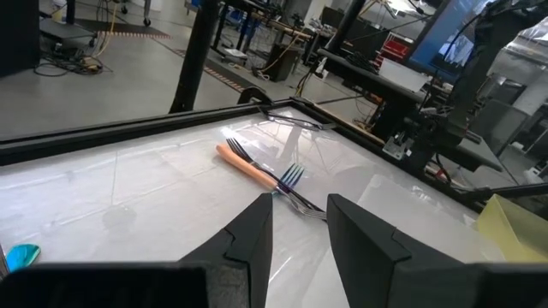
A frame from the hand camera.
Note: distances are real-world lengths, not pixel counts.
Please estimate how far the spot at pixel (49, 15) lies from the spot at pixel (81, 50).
1.5 feet
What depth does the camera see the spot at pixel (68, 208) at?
0.8 feet
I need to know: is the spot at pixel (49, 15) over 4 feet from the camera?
yes
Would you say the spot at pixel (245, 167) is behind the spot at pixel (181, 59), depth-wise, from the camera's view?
no
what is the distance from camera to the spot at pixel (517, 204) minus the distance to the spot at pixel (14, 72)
-4.6 feet
